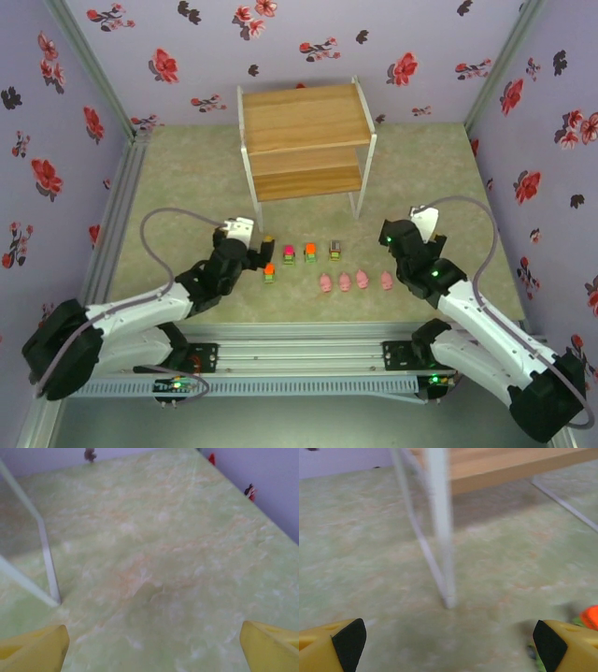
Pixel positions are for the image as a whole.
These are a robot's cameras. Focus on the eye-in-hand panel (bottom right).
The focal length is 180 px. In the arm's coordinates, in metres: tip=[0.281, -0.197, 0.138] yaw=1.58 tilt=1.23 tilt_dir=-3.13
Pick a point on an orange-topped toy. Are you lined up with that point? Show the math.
Orange-topped toy: at (591, 617)
Going straight down, the gripper lands at: (452, 667)
Gap right in the image ≈ 0.139 m
Gap up in the image ≈ 0.038 m
Image right, in the arm's axes = (cos(yaw), sin(yaw)) = (cos(1.58), sin(1.58)) = (-0.009, 1.000)
Image up, in the arm's axes = (-sin(yaw), cos(yaw)) = (-1.000, -0.009)
Move = gap right × image right + gap up × image up = 0.139 × (-0.009, 1.000) + 0.038 × (-1.000, -0.009) = (-0.039, 0.139) m
Target = tip + move = (0.281, -0.197) + (-0.039, 0.139) = (0.242, -0.058) m
Distance to move = √((-0.039)² + 0.139²) = 0.144 m
Lined up (within 0.02 m)? 0.144 ≥ 0.02, so no
